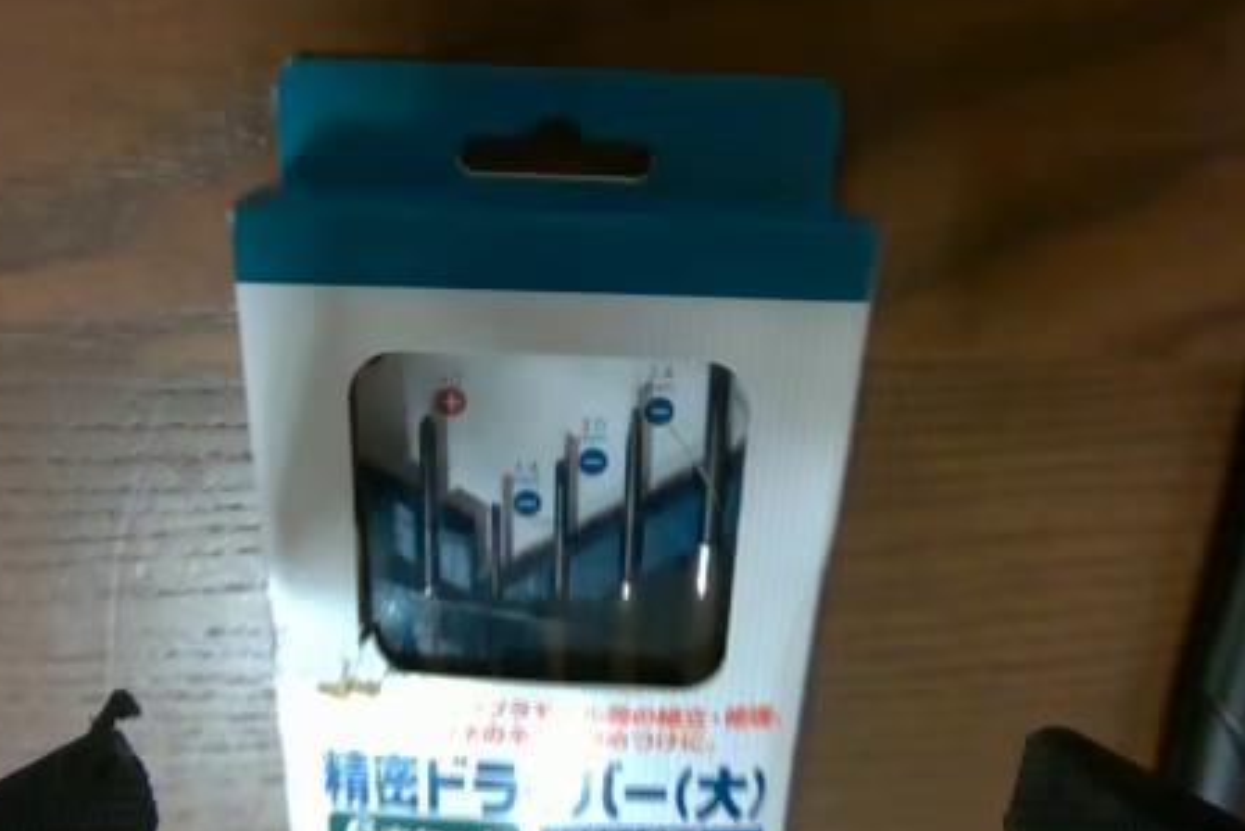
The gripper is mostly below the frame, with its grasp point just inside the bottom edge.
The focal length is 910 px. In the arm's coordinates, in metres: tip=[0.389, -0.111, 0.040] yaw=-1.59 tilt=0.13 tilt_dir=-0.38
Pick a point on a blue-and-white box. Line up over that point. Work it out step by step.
Blue-and-white box: pixel (557, 535)
Where the gripper would land: (562, 658)
Error right in the picture ~ 0.000 m
Error up in the picture ~ 0.017 m
Picture right, in the arm's axes = (cos(yaw), sin(yaw)) = (cos(-1.59), sin(-1.59)) = (-0.019, -1.000)
Picture up, in the arm's axes = (-sin(yaw), cos(yaw)) = (1.000, -0.019)
Move = error right * picture right + error up * picture up = 0.000 * (-0.019, -1.000) + 0.017 * (1.000, -0.019) = (0.017, 0.000) m
Goal = tip + move = (0.389, -0.111) + (0.017, 0.000) = (0.406, -0.111) m
Length of the move = sqrt(0.017**2 + 0.000**2) = 0.017 m
Already lined up (within 0.02 m)? 0.017 < 0.02, so yes
